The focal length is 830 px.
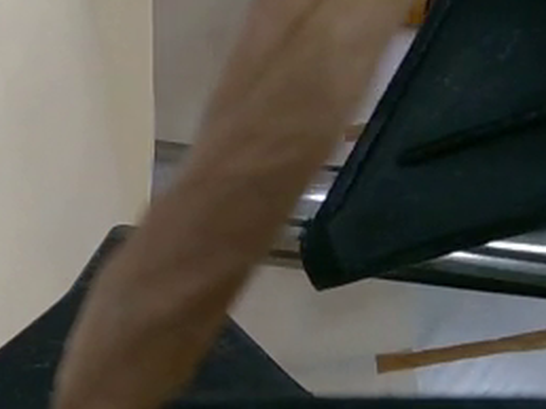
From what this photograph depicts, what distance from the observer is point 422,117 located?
0.190 meters

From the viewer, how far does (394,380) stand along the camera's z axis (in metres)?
0.351

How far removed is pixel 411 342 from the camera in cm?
35.8

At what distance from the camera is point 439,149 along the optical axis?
0.619 feet

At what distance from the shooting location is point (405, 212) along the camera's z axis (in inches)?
7.57

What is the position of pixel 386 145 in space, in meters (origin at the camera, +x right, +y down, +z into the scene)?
(0.025, -0.014, 0.192)

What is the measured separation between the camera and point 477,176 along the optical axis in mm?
189

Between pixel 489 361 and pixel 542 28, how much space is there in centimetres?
20.8

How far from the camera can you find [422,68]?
0.190 meters

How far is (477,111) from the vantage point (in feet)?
0.614

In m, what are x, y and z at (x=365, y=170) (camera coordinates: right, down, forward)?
(0.021, -0.008, 0.193)

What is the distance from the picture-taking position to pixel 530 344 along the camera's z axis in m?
0.367

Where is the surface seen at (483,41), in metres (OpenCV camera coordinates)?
(0.046, -0.036, 0.186)
